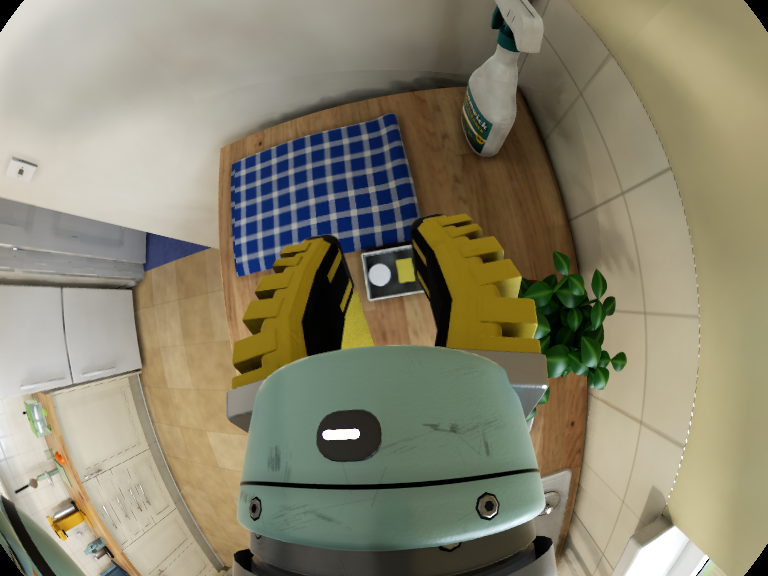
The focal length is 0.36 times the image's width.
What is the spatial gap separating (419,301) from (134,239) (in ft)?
7.037

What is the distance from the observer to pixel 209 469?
1.439m

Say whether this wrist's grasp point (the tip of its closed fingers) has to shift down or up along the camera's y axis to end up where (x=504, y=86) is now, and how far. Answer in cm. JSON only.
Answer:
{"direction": "up", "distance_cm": 23.7}

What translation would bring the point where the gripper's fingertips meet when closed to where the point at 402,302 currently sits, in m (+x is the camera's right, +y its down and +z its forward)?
(0.029, 0.030, 0.297)

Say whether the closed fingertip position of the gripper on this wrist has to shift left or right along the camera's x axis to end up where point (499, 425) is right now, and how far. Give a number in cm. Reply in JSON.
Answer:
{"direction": "right", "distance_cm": 2.1}

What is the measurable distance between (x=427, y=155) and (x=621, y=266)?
0.339 meters

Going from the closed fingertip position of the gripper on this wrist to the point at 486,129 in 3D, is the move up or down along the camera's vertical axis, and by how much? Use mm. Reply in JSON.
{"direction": "up", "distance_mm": 214}

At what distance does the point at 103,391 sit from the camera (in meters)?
1.116

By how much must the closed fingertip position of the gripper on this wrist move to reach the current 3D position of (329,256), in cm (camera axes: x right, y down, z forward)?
(-2.0, -0.4, -1.1)

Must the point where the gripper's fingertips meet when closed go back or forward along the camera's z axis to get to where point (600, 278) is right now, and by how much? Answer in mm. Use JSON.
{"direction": "forward", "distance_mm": 71}

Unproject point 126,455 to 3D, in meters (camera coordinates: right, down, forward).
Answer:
(-1.855, 1.206, 1.113)

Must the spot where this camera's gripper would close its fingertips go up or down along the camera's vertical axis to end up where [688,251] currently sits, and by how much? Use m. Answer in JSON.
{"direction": "up", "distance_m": 0.028}

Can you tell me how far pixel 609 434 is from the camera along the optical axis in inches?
11.61

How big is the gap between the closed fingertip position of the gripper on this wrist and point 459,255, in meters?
0.040

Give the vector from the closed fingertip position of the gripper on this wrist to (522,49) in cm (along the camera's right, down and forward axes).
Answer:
(13.7, -22.6, 5.9)

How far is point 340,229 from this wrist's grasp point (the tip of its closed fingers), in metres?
0.325

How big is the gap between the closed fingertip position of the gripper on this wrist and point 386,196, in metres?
0.329

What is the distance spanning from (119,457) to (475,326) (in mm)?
2433

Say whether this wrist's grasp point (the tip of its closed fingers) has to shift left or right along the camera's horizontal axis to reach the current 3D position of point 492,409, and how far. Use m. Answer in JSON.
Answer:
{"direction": "right", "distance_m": 0.020}

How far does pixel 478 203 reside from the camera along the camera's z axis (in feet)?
1.334
